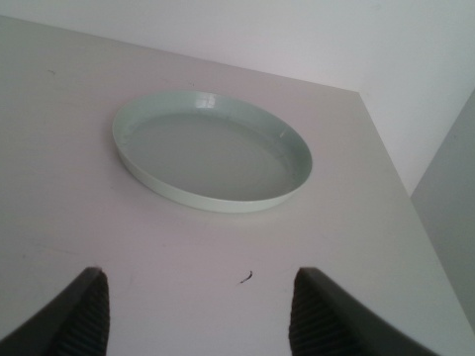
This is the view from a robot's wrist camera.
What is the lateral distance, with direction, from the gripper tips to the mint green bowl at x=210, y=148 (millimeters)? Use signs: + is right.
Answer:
23
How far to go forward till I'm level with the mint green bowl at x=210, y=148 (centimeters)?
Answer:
31.3
